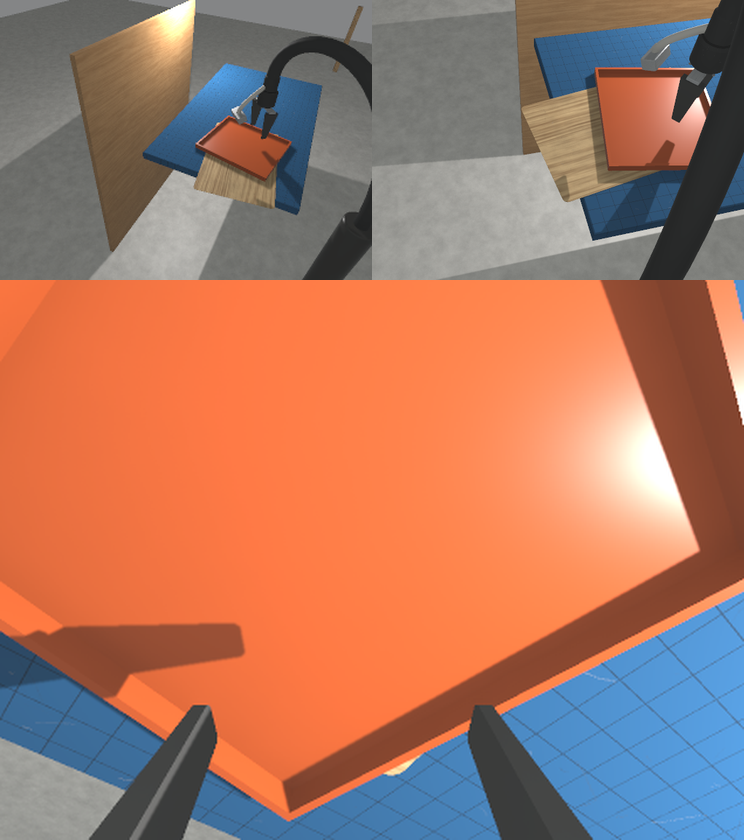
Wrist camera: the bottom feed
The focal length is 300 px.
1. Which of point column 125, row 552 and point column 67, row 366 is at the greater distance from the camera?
point column 125, row 552
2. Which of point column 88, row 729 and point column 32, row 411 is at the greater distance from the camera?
point column 88, row 729
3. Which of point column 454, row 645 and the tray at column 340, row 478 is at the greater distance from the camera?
point column 454, row 645
